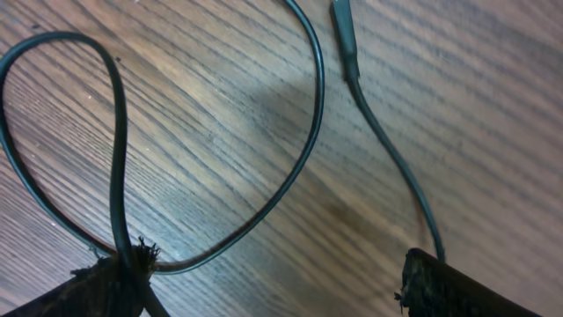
Operator: Left/right offset of the small plug with respect to the end effector?
Robot: 0.037 meters to the right, roughly.
Operator: Seen from my wrist camera, is the small plug above or below my line, and how far?
Robot: Looks like 0.049 meters up.
Operator: how much further does the gripper need to advance to be level with the small plug
Robot: 0.075 meters from the fingertips.
